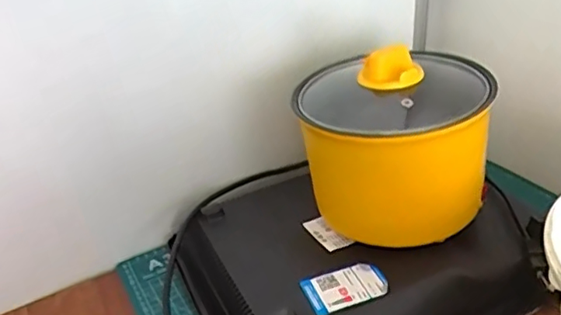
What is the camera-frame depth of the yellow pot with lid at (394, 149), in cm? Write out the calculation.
Edges: (291, 98), (495, 98)
Physical size across the view ≈ 18.4 cm
Size in the image = 495 - 291 = 204 px
Focal length ≈ 590 px
Depth = focal length * physical size / size in the image = 590 * 18.4 / 204 = 53.2 cm
